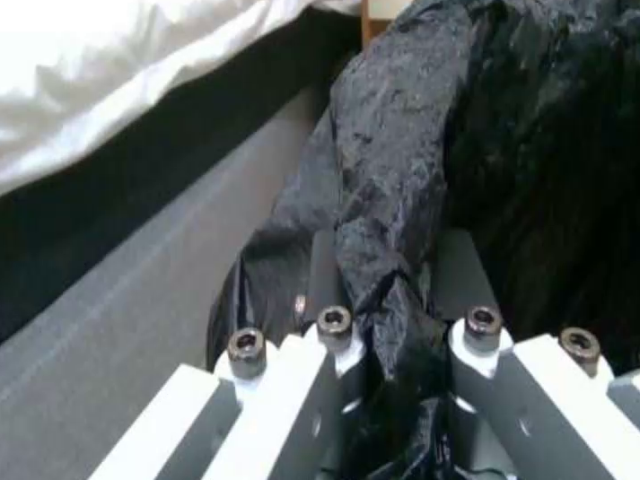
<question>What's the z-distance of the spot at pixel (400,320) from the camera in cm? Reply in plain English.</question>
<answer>Close to 9.7 cm.</answer>
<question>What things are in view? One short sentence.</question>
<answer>A gripper, a dark plastic bag, some white fabric and a grey floor are in view.</answer>
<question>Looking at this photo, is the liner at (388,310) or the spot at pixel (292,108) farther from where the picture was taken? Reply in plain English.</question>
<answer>The spot at pixel (292,108) is the more distant one.</answer>
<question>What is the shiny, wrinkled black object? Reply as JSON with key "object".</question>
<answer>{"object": "black plastic bag"}</answer>
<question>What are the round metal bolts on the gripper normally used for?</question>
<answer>Fastening parts together</answer>
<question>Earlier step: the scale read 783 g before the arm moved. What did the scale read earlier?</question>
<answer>783 g</answer>
